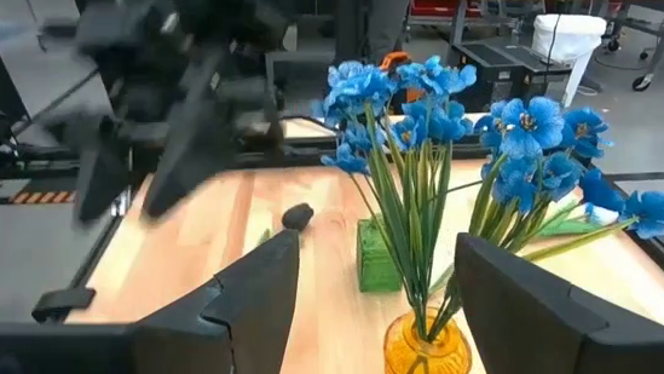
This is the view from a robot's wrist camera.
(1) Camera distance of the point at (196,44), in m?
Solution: roughly 0.297 m
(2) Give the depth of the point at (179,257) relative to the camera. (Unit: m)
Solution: roughly 0.517 m
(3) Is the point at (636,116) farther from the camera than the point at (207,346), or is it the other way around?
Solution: the point at (636,116)
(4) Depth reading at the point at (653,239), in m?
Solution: roughly 0.508 m
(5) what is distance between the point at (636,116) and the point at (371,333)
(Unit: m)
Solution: roughly 3.202 m
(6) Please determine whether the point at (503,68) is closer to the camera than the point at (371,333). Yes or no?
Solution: no
